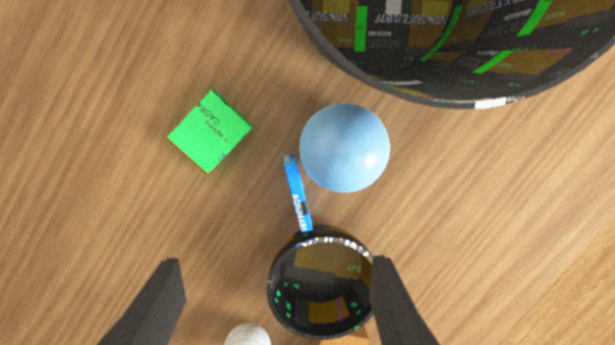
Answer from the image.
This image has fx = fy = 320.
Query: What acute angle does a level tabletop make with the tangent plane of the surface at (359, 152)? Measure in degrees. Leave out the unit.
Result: 10
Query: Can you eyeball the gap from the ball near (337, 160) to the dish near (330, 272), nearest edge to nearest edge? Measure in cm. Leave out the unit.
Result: 3.7
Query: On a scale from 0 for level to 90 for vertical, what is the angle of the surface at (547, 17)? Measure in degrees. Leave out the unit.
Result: 83
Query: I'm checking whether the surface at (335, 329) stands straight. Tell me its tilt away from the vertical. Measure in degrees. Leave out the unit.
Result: 3
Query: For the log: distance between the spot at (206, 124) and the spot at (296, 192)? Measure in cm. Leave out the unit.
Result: 9.0
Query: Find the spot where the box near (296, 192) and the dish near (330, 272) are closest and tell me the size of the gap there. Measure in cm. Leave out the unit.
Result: 0.5
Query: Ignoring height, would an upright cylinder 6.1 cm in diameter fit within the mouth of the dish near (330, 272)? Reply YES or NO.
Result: YES
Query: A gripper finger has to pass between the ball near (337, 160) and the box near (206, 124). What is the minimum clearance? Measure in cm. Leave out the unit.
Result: 4.1
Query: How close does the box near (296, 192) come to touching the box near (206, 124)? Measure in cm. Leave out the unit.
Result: 3.6
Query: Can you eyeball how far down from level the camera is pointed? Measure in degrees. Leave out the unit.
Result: 75
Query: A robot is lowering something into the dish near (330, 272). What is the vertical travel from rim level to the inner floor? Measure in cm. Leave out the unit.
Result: 3.7
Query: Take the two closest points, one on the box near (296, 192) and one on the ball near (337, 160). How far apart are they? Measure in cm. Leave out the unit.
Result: 0.4
